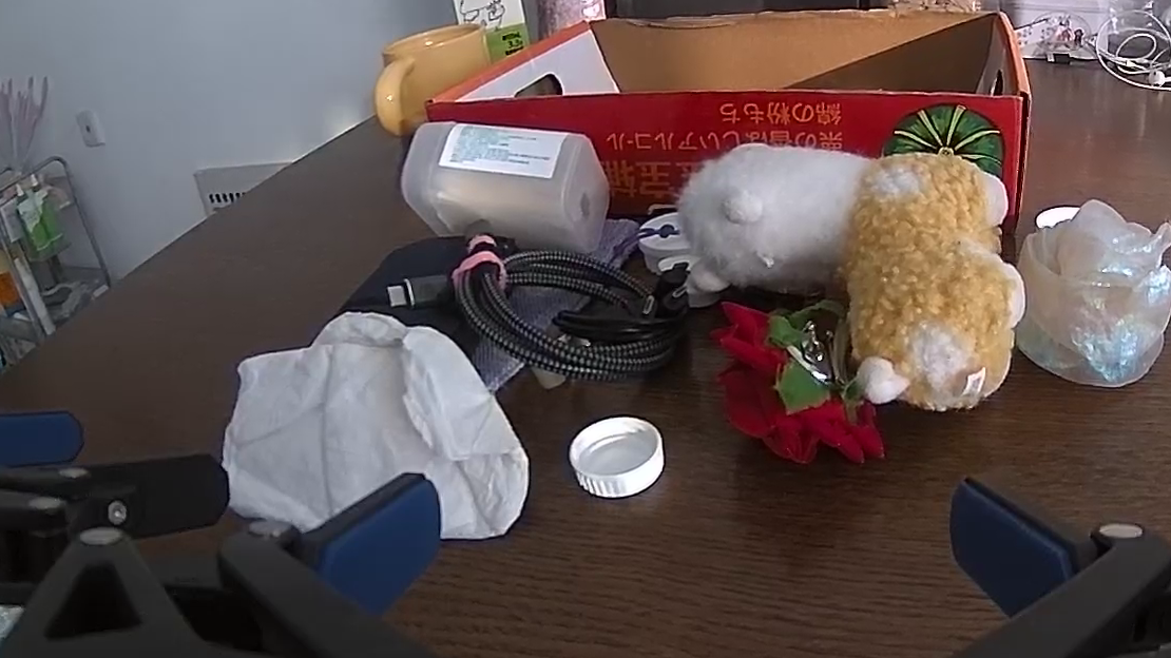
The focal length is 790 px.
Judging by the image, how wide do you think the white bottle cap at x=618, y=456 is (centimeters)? 3.0 cm
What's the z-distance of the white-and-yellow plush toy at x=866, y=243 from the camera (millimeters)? 254 mm
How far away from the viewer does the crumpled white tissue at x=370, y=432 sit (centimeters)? 23.7 cm
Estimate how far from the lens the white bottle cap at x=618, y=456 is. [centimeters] 24.5 cm
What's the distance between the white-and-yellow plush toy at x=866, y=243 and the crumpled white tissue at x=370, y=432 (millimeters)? 174 mm
